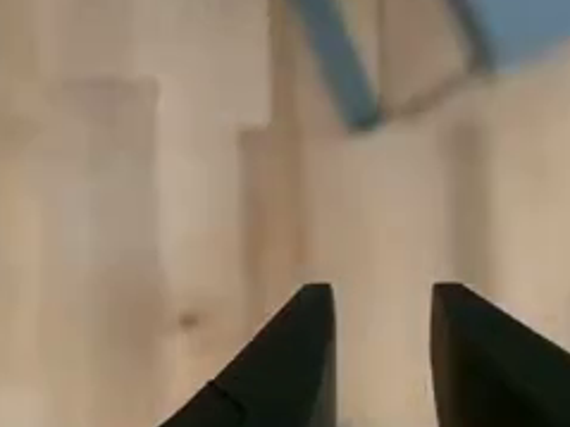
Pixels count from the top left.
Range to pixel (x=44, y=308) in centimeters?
roughly 29.4 cm
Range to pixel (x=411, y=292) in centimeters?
roughly 30.4 cm
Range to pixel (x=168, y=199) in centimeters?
roughly 30.2 cm
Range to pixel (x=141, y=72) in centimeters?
roughly 30.0 cm
